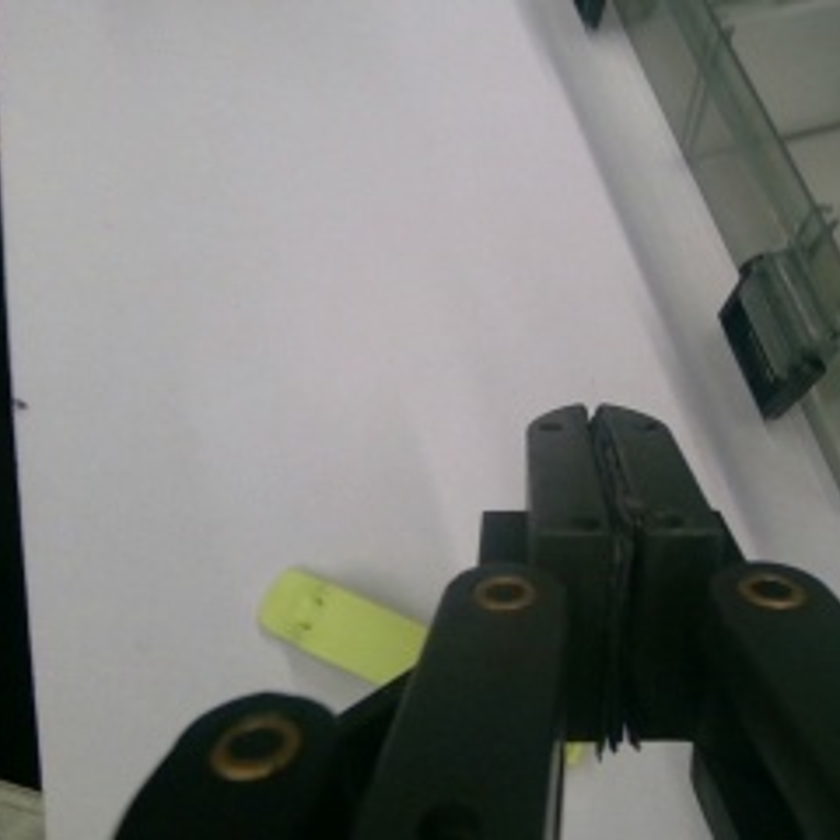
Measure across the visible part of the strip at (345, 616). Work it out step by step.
Real size ≈ 1.3 cm
Edge pixels: (325, 659), (356, 593)
Size in the image = √((356 - 325)² + (659 - 593)²) = 73 px
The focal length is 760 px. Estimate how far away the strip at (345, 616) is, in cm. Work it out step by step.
Distance from the camera = focal length × real size / size in the image = 760 × 1.3 / 73 = 13.5 cm
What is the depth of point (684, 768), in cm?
14.3
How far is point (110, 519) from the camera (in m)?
0.160
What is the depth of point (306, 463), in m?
0.164
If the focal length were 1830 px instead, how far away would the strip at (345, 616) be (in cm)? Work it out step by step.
Distance from the camera = focal length × real size / size in the image = 1830 × 1.3 / 73 = 32.6 cm
